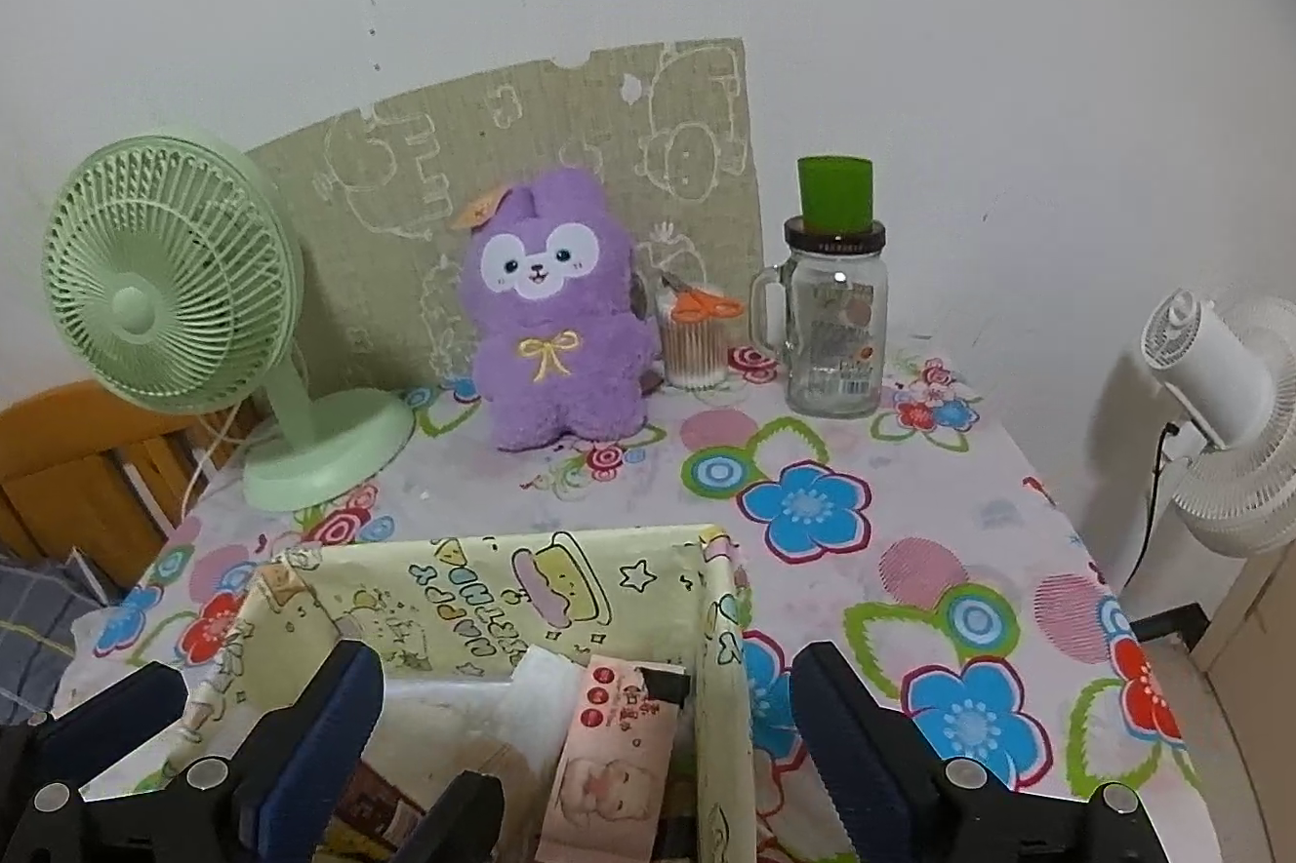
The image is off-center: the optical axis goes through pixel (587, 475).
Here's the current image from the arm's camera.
Estimate the offset from the camera to the purple plush toy in centimeters, expressed along x right, y down, z forward.
Answer: [-1.4, -9.9, 42.5]
Give the 3D coordinates of the green desk fan relative to the camera origin, in centimeters, with the axis convention x right, y down, z forward.
Answer: [-25.9, -14.1, 29.0]
